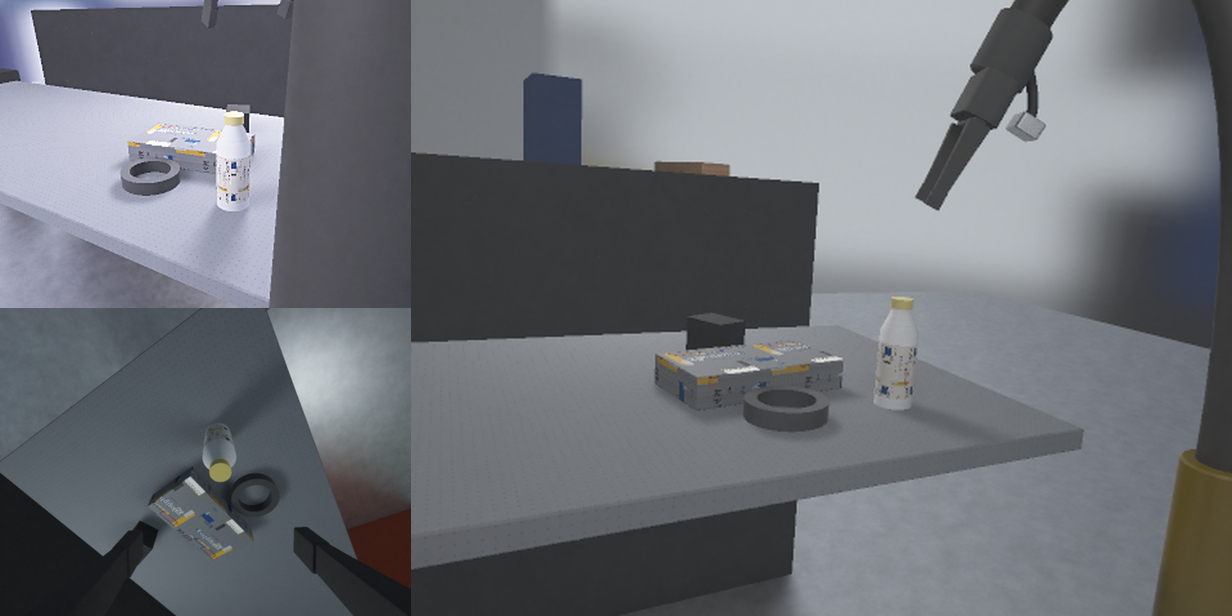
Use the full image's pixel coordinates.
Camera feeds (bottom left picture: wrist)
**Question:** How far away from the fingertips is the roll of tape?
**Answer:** about 350 millimeters

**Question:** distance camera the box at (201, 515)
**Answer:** about 437 millimeters

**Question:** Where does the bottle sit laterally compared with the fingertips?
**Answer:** right by 12 millimeters

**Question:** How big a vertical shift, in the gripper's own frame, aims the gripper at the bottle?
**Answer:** up by 62 millimeters

